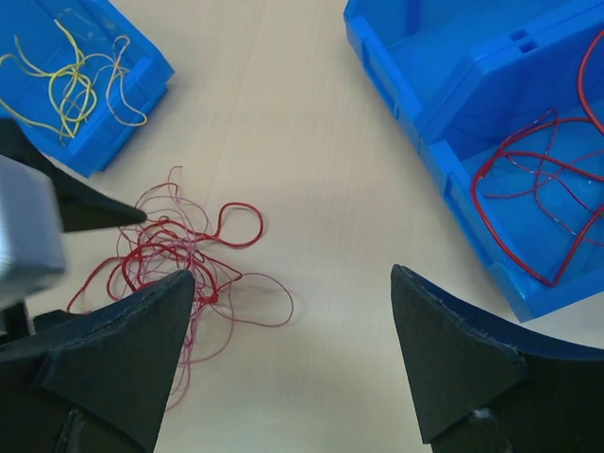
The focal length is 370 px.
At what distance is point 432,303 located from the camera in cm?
10.2

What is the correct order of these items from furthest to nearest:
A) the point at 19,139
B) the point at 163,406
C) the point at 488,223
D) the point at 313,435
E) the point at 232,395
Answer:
1. the point at 232,395
2. the point at 313,435
3. the point at 488,223
4. the point at 19,139
5. the point at 163,406

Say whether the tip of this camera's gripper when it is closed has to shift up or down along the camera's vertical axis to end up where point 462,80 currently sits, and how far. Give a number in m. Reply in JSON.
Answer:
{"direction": "up", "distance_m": 0.117}

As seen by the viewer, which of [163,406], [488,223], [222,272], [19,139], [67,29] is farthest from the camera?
[67,29]

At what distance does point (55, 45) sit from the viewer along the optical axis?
1.606ft

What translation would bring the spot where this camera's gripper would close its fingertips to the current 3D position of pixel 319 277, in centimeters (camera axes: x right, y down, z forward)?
(1.9, 2.3, 17.4)

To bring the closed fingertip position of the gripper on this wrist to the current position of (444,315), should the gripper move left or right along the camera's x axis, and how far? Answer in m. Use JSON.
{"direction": "right", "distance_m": 0.041}

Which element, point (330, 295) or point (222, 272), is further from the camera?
point (222, 272)

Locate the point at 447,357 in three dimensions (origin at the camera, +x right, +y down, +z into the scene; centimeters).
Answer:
(3.5, 3.1, 9.1)

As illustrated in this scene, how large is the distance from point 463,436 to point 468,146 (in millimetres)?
269

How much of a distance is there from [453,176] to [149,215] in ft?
0.959

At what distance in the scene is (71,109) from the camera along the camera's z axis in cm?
45.5

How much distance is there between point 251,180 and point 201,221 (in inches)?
2.50

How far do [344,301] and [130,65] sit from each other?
1.189 feet

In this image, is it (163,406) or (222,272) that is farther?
(222,272)

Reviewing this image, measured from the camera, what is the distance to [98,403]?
0.266 feet

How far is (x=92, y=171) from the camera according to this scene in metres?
0.385

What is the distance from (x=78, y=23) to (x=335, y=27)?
0.949 ft

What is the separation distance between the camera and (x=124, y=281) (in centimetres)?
36.4

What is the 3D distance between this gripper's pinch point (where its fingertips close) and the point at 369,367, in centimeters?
17.6

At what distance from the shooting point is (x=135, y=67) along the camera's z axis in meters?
0.384

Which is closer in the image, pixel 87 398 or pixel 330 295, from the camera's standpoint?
pixel 87 398

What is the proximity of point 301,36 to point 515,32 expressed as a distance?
0.819ft

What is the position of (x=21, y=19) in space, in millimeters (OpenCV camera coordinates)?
(-346, -256, 452)

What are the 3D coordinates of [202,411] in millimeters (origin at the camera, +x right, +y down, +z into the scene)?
(-84, 151, 306)

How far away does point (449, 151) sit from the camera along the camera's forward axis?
0.906 feet

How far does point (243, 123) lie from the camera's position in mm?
397
